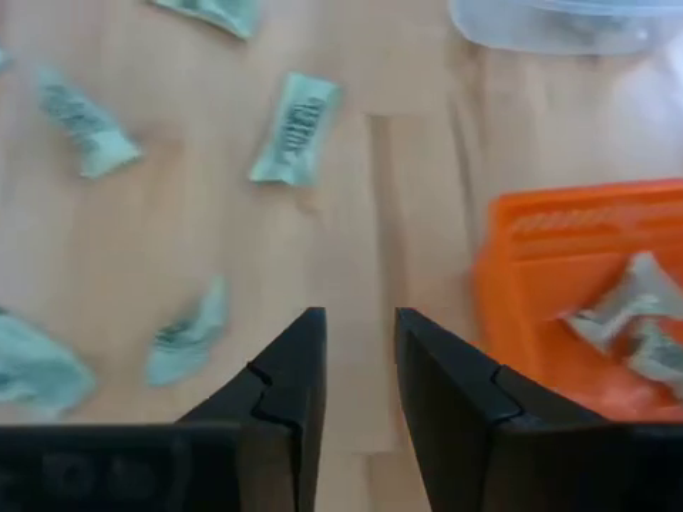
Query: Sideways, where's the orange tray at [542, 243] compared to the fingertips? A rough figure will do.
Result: right 81 millimetres
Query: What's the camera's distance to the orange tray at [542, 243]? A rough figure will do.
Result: 196 millimetres
